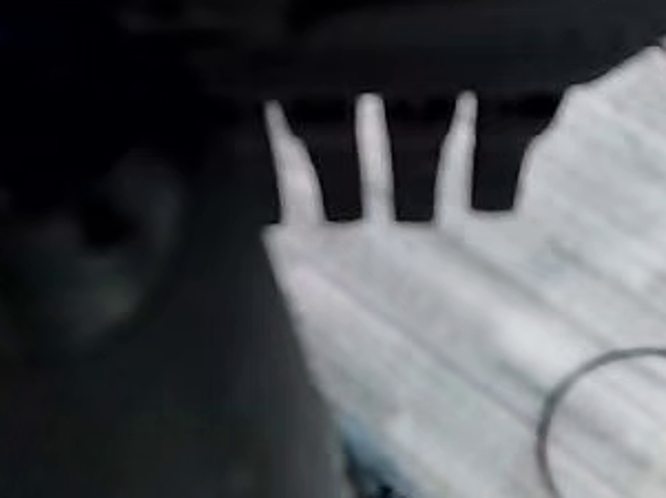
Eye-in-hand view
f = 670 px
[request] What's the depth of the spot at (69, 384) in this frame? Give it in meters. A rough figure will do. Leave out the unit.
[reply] 0.07
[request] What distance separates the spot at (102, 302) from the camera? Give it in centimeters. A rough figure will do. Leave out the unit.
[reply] 7
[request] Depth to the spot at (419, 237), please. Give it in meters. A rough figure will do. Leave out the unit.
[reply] 0.56
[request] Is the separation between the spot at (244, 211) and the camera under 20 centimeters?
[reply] yes
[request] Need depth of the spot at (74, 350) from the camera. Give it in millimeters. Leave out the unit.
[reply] 72
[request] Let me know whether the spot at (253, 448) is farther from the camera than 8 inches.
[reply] no
